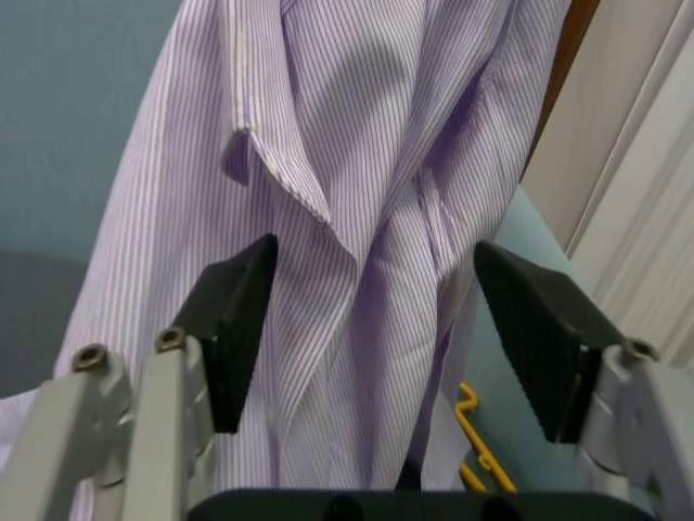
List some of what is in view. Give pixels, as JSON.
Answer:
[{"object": "shirt", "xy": [358, 195]}]

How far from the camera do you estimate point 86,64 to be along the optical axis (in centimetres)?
43.7

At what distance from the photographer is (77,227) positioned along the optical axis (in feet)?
1.585

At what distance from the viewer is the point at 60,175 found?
46.0 cm

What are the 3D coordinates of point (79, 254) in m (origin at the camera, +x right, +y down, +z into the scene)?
(-0.376, -0.009, 0.493)

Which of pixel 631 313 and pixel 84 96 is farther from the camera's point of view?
pixel 631 313

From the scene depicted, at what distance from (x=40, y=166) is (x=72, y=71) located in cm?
10.2

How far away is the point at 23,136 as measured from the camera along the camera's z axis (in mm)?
434

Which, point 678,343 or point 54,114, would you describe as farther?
point 678,343

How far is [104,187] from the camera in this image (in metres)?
0.482

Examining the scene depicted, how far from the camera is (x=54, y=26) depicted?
41.6cm

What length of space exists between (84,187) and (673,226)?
1221 mm

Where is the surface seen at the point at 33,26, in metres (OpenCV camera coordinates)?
(-0.367, -0.209, 0.410)

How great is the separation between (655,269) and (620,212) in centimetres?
16.4

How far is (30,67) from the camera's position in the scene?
0.419 m

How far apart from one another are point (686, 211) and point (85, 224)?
123.9cm

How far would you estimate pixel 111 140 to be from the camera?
0.471 meters
